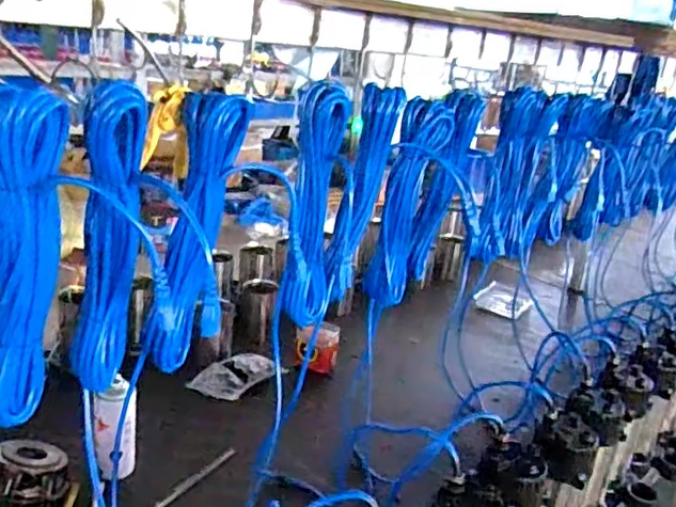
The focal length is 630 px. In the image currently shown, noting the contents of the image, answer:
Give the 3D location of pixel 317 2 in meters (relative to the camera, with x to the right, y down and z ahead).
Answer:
(-0.026, -0.322, 0.810)

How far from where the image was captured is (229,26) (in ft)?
2.459

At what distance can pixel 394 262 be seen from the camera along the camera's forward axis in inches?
40.99

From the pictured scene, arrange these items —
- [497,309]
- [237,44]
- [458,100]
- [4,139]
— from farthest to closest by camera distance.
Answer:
[497,309] → [458,100] → [237,44] → [4,139]

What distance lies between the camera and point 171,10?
695mm

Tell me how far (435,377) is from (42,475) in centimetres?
76.9

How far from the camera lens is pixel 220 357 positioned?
1399mm

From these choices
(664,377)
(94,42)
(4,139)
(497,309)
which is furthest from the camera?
(497,309)

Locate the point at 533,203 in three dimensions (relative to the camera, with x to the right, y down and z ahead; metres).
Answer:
(0.408, -0.105, 1.310)

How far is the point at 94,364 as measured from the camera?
2.312 ft

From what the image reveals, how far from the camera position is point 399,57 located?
0.969 meters

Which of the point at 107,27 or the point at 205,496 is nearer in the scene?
the point at 107,27

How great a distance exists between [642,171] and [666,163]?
22.5cm

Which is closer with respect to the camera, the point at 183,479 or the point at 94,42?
the point at 94,42

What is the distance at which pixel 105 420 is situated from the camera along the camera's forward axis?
104.5 centimetres

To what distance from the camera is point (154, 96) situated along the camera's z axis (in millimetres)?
697

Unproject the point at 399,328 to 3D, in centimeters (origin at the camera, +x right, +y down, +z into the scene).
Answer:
(14.9, 18.0, 151.9)

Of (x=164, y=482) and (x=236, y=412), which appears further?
(x=236, y=412)

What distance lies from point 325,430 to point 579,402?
51.2 centimetres

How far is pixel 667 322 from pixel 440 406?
495mm

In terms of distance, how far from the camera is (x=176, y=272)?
0.757m

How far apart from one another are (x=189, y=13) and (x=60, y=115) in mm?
219

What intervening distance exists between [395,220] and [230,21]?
1.332 ft
